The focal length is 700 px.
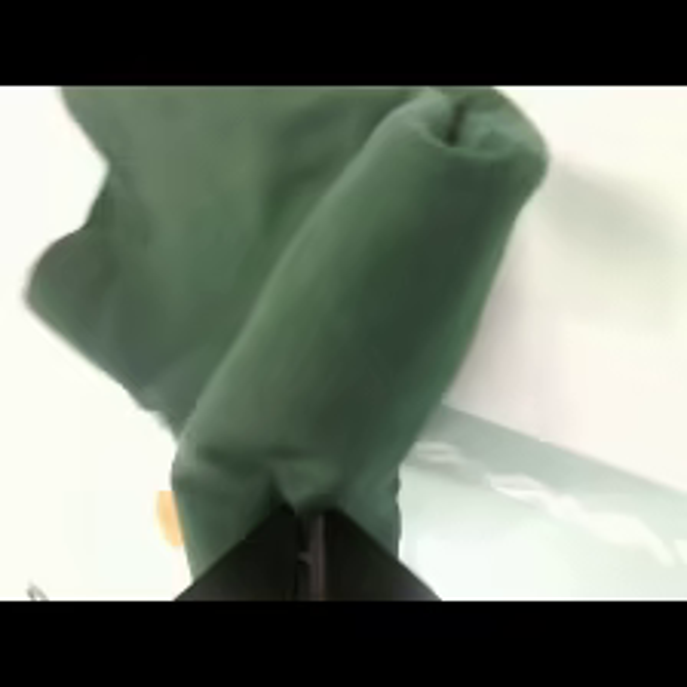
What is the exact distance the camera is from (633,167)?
18.9 cm

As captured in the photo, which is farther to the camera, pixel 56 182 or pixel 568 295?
pixel 56 182

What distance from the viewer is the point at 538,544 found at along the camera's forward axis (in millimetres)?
237

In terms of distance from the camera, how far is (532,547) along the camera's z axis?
24.0cm

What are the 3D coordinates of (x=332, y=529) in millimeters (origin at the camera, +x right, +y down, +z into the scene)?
(8, 35, 165)

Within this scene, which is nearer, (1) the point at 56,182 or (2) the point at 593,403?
(2) the point at 593,403

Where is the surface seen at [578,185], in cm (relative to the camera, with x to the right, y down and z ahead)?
(8.0, -5.6, 20.2)

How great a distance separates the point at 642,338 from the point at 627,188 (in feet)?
0.136

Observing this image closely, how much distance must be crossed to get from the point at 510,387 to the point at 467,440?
0.028 m

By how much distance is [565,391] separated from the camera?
21.8 centimetres

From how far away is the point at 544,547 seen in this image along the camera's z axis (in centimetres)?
23.5

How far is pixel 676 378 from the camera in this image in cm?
19.1

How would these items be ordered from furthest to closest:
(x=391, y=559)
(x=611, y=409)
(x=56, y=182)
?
(x=56, y=182), (x=611, y=409), (x=391, y=559)

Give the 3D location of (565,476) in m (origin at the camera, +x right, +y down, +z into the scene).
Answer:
(0.085, 0.030, 0.224)

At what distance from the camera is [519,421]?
0.234 meters

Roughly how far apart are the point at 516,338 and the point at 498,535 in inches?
2.83

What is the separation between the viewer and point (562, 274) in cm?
21.1

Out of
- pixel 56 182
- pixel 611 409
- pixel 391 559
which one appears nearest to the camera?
pixel 391 559

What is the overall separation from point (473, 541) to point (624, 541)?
0.059 m

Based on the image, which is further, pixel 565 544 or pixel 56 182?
pixel 56 182

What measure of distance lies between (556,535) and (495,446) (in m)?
0.035

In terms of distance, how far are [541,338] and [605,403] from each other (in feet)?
0.091

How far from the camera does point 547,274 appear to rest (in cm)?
21.5
